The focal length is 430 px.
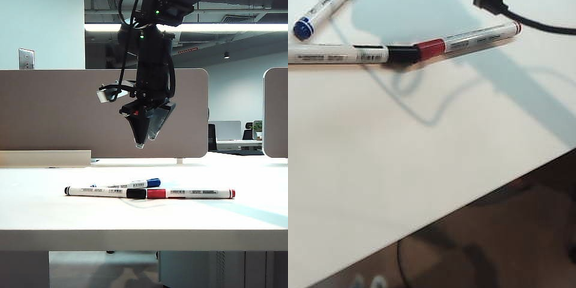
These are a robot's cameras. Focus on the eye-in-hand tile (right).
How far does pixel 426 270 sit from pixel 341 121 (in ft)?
3.145

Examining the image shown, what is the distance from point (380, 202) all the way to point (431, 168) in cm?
5.9

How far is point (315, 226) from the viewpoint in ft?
1.049

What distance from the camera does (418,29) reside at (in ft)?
1.370

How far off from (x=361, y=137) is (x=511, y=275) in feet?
3.766

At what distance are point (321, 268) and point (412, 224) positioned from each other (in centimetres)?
8.2

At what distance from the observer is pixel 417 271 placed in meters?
1.217

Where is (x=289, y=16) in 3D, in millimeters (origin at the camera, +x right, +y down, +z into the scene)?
(-119, -106, 350)

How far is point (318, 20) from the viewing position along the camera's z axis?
351 mm

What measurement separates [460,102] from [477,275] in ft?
3.280

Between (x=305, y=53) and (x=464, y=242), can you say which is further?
(x=464, y=242)

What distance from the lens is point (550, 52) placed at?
512 millimetres

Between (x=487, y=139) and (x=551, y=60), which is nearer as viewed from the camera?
(x=487, y=139)

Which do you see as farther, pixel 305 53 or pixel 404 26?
pixel 404 26

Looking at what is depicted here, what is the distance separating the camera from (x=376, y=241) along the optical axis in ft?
1.119

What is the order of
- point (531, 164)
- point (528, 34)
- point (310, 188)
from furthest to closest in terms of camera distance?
point (528, 34)
point (531, 164)
point (310, 188)

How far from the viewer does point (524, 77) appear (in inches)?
18.81

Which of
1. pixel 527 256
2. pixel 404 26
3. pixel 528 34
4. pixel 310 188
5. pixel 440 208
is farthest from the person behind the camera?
pixel 527 256

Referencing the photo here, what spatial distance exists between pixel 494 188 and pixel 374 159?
4.97 inches

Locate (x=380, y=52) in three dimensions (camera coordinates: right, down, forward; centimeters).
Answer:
(-4.5, -8.0, 37.2)

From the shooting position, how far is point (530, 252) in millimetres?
1444

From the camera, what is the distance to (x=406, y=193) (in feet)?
1.200

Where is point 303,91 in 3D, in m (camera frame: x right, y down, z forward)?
(-0.103, -0.042, 0.340)
